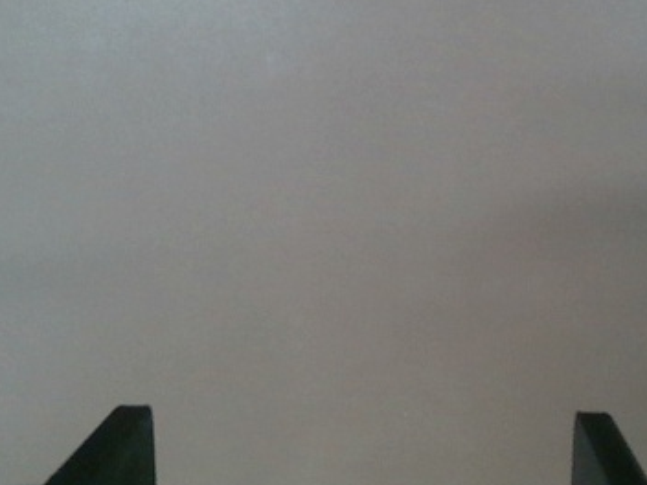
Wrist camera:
Quick check: how far is the spot at pixel <74, 318> from the spot at pixel <142, 270>?
A: 14.2 cm
B: 2.5 cm
C: 4.4 cm
D: 7.9 cm
Answer:
D
Quick check: how far is the spot at pixel <357, 232> from the spot at pixel <120, 146>?
A: 44.4 cm
B: 21.0 cm
C: 4.7 cm
D: 9.9 cm
Answer:
B
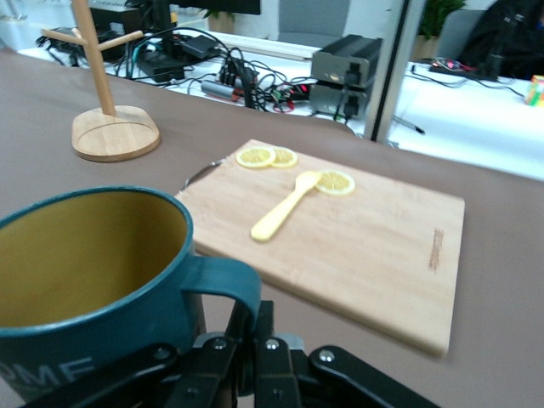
Quick check: how far is the spot at pixel <187, 141> from the spot at pixel <481, 177>?
A: 25.6 cm
B: 13.5 cm
C: 48.3 cm
Answer:
C
Quick check: how far is the spot at pixel <480, 212> from the spot at pixel <56, 252>?
A: 29.8 cm
B: 47.5 cm
Answer:
B
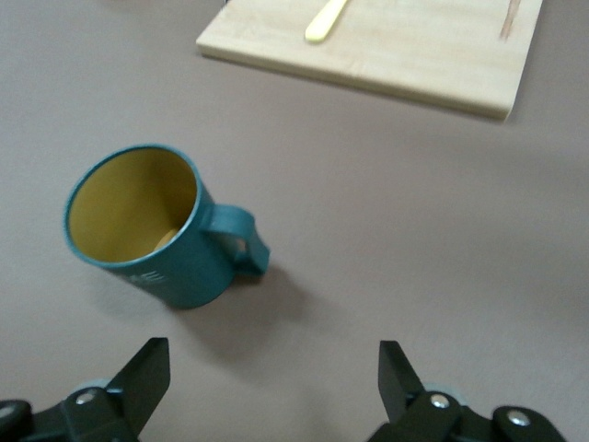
Quick check: how far is the spot at pixel <148, 53> from the spot at pixel <189, 20>?
A: 7.0 cm
B: 14.4 cm
C: 3.4 cm
Answer:
A
Quick check: how far is the spot at pixel <176, 273> from the spot at pixel <330, 147>?
A: 9.7 cm
B: 18.1 cm
C: 5.2 cm
Answer:
B
